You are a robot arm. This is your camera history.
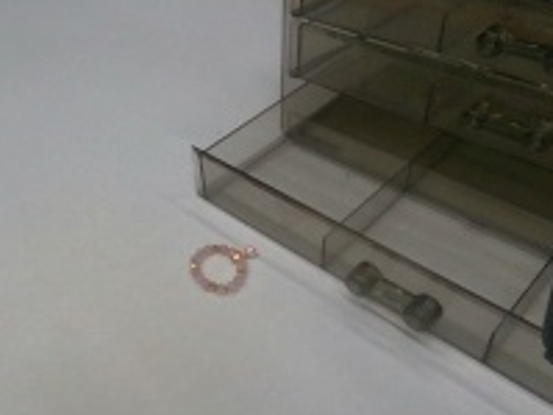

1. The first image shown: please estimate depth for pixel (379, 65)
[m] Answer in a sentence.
In camera coordinates, pixel (379, 65) has a depth of 0.286 m.
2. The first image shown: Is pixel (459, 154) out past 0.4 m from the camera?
no
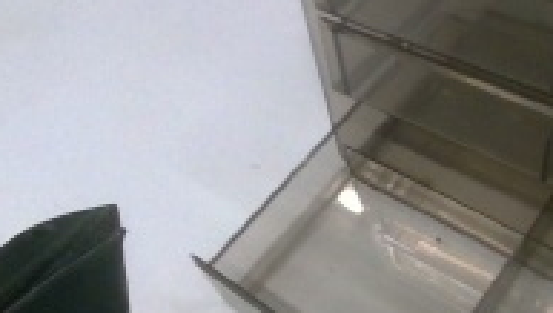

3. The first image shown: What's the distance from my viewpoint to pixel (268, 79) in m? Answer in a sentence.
In camera coordinates, pixel (268, 79) has a depth of 0.401 m.
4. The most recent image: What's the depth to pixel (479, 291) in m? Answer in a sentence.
Pixel (479, 291) has a depth from the camera of 0.193 m.
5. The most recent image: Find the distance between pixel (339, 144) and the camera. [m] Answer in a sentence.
Measured from the camera, pixel (339, 144) is 0.221 m away.
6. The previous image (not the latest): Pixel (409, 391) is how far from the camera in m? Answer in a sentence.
Pixel (409, 391) sits 0.223 m from the camera.
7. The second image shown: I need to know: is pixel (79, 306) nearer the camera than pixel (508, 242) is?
yes
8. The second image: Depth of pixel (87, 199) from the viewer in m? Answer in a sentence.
The depth at pixel (87, 199) is 0.266 m.
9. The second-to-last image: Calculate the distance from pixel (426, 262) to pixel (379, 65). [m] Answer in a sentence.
The real-world distance between pixel (426, 262) and pixel (379, 65) is approximately 0.092 m.
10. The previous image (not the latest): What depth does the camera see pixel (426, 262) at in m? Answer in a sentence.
Pixel (426, 262) is at a depth of 0.271 m.
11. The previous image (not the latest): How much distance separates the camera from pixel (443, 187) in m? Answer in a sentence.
The estimated depth of pixel (443, 187) from the camera is 0.303 m.
